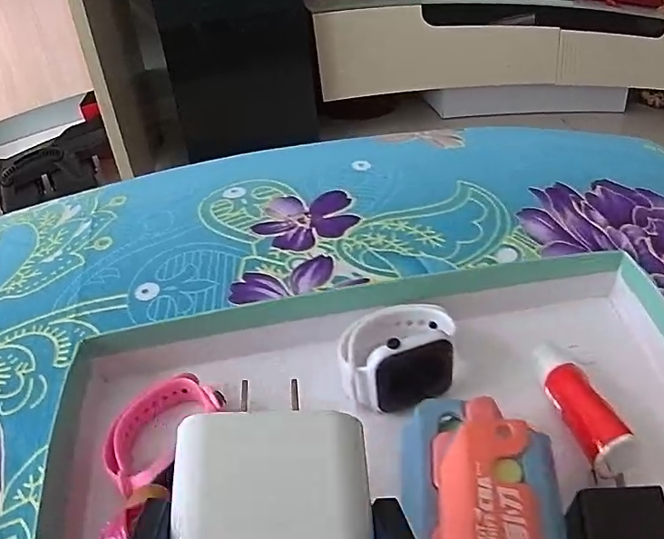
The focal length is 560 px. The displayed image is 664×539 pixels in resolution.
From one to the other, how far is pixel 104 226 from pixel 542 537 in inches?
13.25

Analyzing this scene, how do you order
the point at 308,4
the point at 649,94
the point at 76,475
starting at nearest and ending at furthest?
the point at 76,475
the point at 308,4
the point at 649,94

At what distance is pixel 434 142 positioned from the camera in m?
0.42

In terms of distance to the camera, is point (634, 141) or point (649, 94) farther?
point (649, 94)

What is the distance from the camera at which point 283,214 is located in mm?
362

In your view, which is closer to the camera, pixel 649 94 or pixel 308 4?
pixel 308 4

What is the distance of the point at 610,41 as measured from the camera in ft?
4.38

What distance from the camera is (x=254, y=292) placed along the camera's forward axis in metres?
0.31

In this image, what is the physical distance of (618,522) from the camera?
0.532ft

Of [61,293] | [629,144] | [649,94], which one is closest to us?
[61,293]

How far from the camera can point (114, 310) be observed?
12.09 inches

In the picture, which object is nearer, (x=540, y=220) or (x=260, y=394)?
(x=260, y=394)

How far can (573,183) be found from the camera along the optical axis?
1.227 ft

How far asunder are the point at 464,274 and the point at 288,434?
17.9 centimetres

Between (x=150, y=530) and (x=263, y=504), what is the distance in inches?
0.90

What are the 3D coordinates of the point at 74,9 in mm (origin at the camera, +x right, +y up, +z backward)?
(-409, 460, -797)

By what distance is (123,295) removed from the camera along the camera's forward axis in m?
0.32

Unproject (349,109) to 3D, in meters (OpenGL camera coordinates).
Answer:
(0.054, 0.435, -1.464)

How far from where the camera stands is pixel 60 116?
1.47m

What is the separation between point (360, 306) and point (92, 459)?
148mm

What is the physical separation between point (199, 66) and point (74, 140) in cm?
35.5

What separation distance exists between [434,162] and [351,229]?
9.6 cm

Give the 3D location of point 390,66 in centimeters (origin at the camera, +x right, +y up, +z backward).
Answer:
(15.0, 50.0, -130.1)
